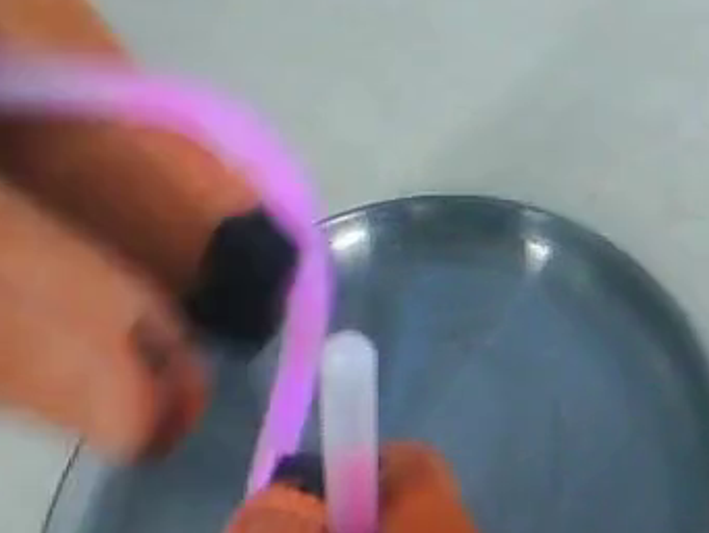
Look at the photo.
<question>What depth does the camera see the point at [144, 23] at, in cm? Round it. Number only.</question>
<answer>67</answer>
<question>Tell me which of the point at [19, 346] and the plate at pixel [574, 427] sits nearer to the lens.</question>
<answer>point at [19, 346]</answer>
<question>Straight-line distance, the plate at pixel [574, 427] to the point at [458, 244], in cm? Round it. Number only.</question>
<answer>9</answer>
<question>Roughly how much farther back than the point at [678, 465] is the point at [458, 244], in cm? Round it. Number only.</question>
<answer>9</answer>
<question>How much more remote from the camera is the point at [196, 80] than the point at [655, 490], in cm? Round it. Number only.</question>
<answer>29</answer>
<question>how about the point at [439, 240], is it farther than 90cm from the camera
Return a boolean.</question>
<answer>False</answer>
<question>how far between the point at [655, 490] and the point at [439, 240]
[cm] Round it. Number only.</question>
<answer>13</answer>
